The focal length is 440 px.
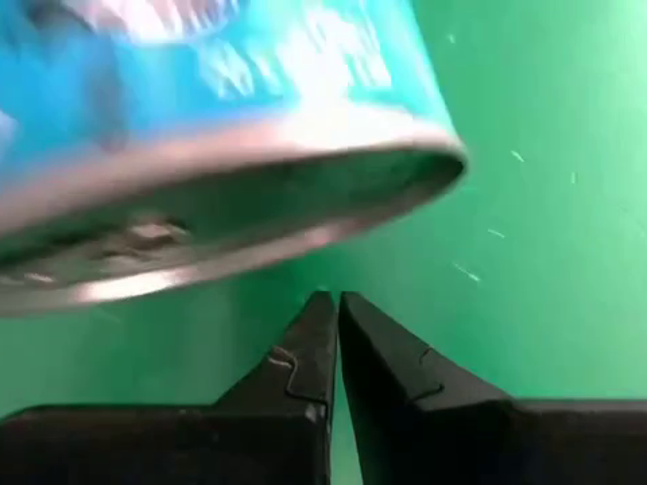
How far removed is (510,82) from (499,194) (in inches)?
1.34

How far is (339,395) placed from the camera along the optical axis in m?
0.12

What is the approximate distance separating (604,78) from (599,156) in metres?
0.03

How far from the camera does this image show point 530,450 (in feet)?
0.12

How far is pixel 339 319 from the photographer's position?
94 millimetres

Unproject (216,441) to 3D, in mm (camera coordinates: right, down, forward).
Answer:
(-9, 16, 35)

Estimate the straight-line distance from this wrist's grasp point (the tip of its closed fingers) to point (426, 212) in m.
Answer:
0.04

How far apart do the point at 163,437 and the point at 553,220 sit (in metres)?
0.12

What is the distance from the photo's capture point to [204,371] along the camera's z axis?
0.381ft

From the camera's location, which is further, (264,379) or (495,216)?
(495,216)

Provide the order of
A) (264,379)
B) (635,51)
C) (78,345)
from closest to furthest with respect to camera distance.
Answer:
1. (264,379)
2. (78,345)
3. (635,51)

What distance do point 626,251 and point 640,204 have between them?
15 mm

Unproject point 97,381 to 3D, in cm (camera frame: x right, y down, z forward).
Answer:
(-6.0, 3.7, 11.4)

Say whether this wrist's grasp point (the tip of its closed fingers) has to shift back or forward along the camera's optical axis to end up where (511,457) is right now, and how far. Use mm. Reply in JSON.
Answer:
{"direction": "back", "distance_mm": 72}

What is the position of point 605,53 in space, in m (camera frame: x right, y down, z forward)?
(0.085, -0.057, 0.135)

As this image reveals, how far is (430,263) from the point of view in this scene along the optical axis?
0.409 feet

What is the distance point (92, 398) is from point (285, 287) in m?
0.06

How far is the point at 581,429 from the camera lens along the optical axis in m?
0.04

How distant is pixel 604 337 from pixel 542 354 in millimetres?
19

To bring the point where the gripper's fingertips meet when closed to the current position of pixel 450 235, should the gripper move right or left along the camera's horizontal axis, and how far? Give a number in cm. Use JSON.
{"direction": "right", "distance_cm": 3.1}

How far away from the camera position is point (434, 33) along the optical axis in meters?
0.13

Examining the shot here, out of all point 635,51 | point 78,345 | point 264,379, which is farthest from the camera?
point 635,51

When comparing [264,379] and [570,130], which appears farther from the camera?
[570,130]

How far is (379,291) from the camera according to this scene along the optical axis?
0.12 metres

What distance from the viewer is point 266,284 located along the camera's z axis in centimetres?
12.0

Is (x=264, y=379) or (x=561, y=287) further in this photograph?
(x=561, y=287)

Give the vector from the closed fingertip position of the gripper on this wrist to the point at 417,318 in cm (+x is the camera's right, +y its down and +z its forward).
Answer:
(2.0, 0.3, 1.3)
